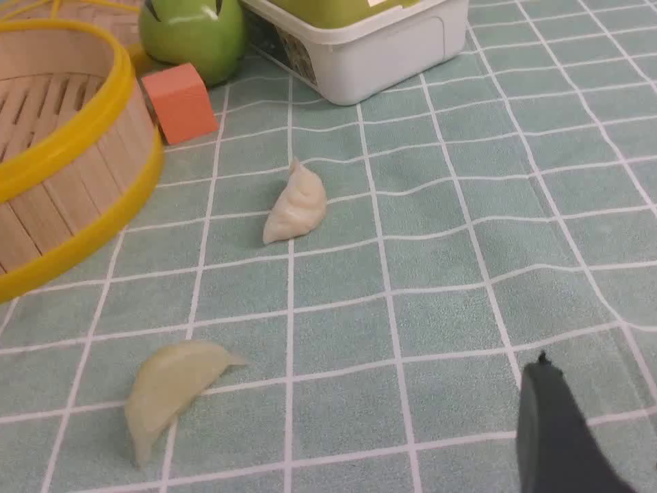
How far does the tablecloth located at 436,260 lie from the point of view of this shot? Use a full sentence.
Answer: The photo places the tablecloth located at 436,260 at a depth of 30.5 centimeters.
Please report the distance between the lens and point 167,90. Tell me briefly.
Answer: Point 167,90 appears at a camera distance of 40.1 centimeters.
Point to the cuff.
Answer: I don't see any cuff in this image.
